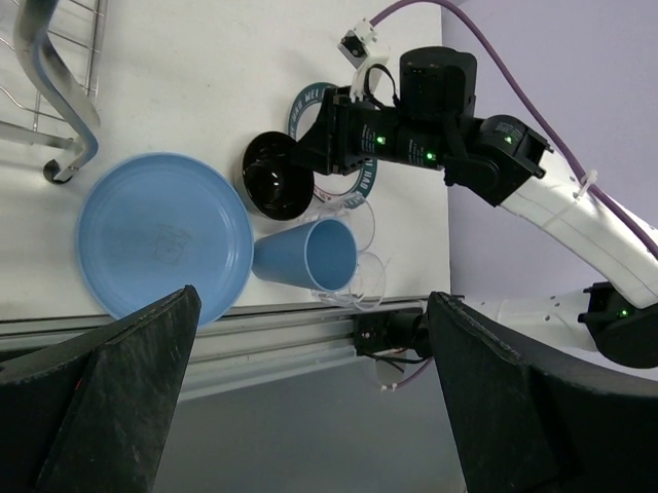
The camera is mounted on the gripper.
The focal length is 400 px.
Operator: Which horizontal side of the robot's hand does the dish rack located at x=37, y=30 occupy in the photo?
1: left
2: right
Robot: 1
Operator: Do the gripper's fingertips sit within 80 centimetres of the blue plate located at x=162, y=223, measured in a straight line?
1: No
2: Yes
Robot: 2
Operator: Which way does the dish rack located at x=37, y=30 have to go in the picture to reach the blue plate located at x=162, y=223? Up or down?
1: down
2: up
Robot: 1
